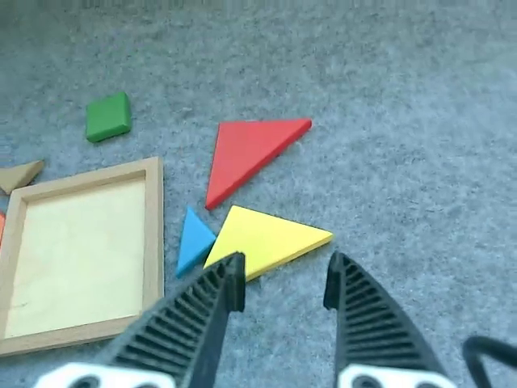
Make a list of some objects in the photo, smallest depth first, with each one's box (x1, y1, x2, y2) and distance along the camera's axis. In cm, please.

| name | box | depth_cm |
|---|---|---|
| yellow triangle block | [204, 205, 333, 280] | 21.7 |
| blue triangle block | [176, 206, 216, 277] | 22.8 |
| wooden tray | [0, 158, 164, 355] | 24.9 |
| red triangle block | [205, 119, 312, 210] | 25.5 |
| green square block | [86, 92, 131, 142] | 29.1 |

